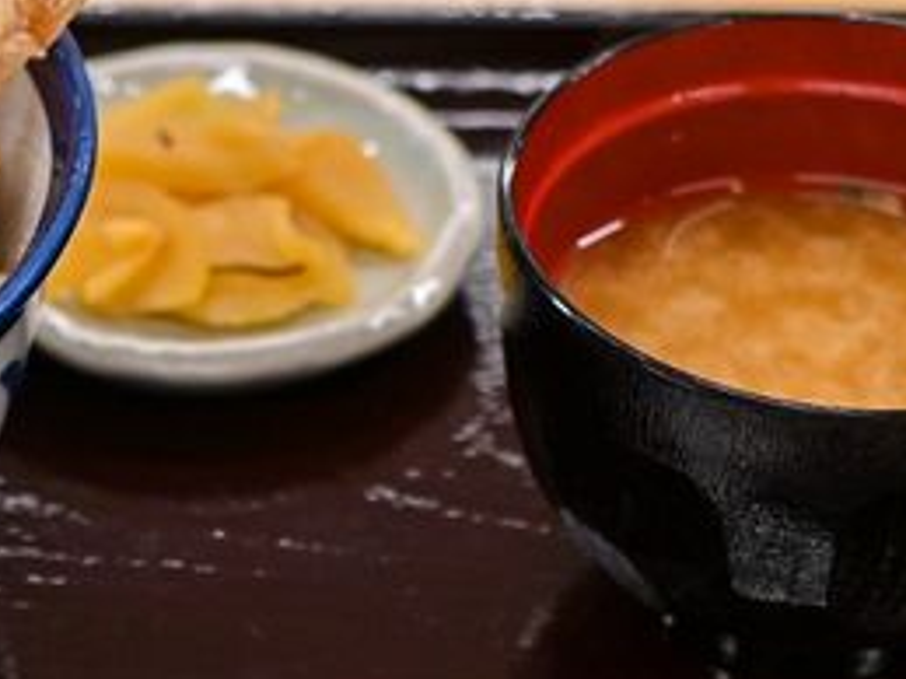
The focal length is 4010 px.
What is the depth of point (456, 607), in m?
0.630
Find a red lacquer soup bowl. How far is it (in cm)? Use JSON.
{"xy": [795, 467], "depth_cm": 56.9}
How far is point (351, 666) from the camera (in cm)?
61.8
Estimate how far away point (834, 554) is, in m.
0.580
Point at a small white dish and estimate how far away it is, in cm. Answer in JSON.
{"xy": [376, 278], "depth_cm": 68.7}
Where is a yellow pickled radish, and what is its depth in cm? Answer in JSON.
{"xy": [225, 211], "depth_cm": 69.1}
